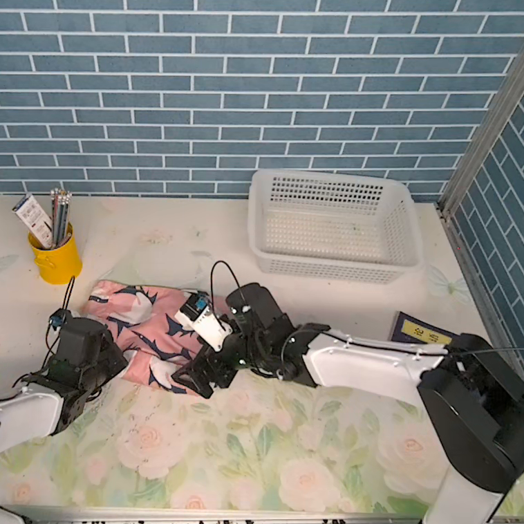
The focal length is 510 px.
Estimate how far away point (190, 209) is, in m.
1.246
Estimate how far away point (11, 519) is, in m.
0.630
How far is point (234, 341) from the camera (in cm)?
79.5
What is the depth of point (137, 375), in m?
0.907
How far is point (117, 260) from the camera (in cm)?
112.4
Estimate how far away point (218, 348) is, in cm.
80.9
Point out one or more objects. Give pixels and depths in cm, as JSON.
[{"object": "white plastic mesh basket", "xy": [323, 227], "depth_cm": 119.0}, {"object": "yellow pen cup", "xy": [61, 264], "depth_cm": 103.1}, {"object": "white paper card in cup", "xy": [26, 208], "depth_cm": 98.4}, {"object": "pens in cup", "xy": [59, 200], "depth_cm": 99.7}]
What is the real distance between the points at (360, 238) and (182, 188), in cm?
43.2
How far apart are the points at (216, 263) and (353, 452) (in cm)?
41.6
